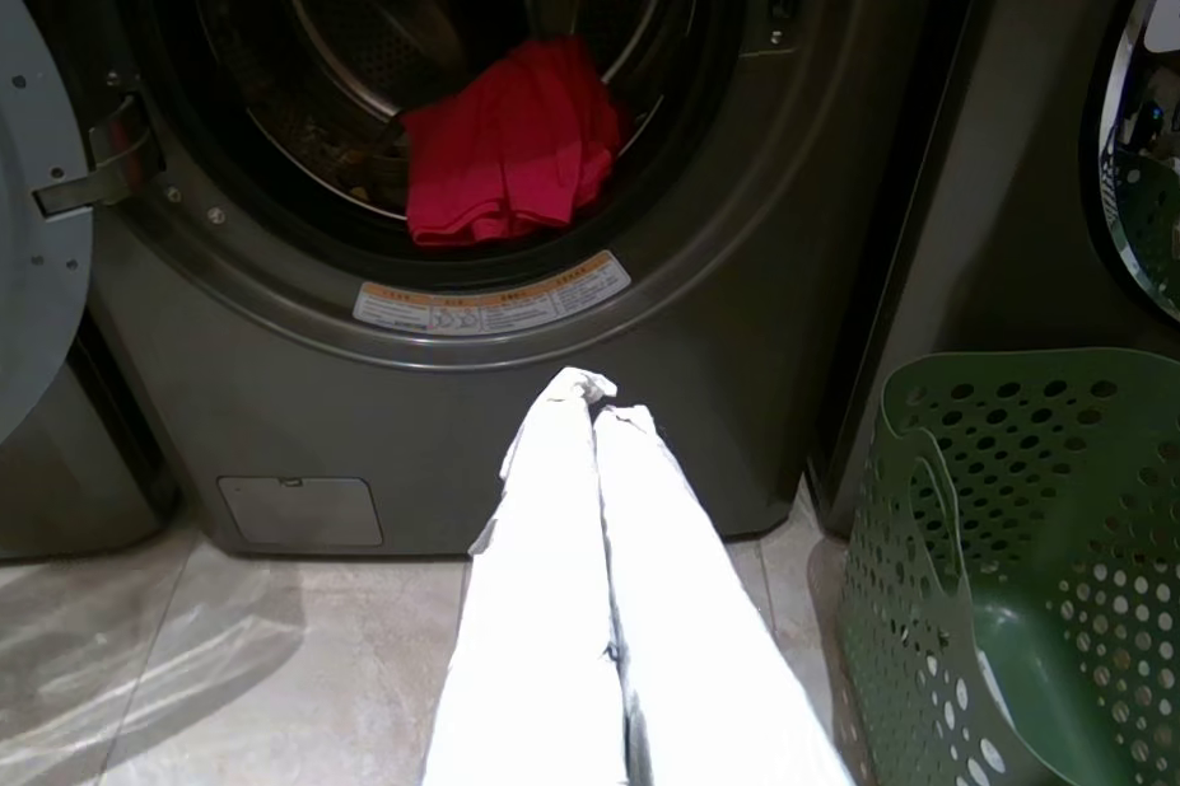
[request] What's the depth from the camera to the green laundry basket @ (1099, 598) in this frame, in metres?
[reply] 0.766
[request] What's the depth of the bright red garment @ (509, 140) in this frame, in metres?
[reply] 0.742
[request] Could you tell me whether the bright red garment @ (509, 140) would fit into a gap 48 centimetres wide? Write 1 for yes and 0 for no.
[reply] 1
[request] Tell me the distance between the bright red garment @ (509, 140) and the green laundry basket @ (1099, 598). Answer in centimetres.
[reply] 69.0
